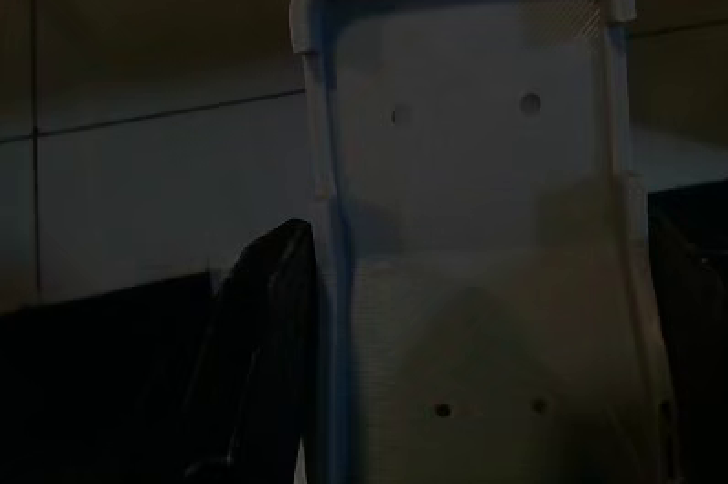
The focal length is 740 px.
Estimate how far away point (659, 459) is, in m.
0.095
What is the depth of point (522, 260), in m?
0.108
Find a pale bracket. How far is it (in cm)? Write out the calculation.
Location: (478, 251)
Edges: (322, 260), (646, 228)
Size in pixels = sqrt((646 - 322)^2 + (260 - 228)^2) = 326 px
Actual size ≈ 4.6 cm
Distance from the camera = focal length * actual size / size in pixels = 740 * 4.6 / 326 = 10.4 cm
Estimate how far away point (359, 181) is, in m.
0.110
